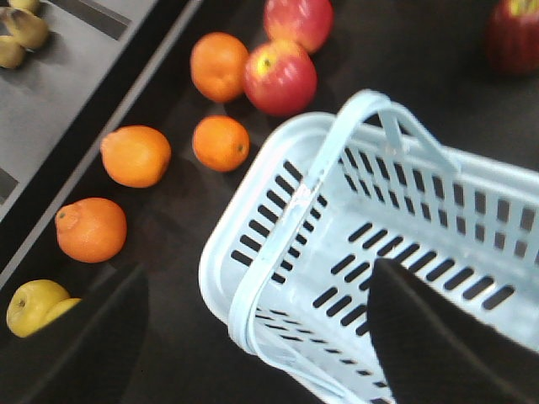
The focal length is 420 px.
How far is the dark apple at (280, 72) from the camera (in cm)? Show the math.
True span ≈ 9.1 cm
Edges: (280, 40), (280, 115)
Span in the image = 115 - 40 = 75 px
Distance = focal length · true span / span in the image = 420 · 9.1 / 75 = 51.0 cm
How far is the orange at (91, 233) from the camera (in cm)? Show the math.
True span ≈ 8.9 cm
Edges: (87, 199), (96, 262)
Span in the image = √((96 - 87)² + (262 - 199)²) = 64 px
Distance = focal length · true span / span in the image = 420 · 8.9 / 64 = 58.4 cm
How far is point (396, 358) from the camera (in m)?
0.10
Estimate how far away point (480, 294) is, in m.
0.39
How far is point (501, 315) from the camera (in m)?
0.38
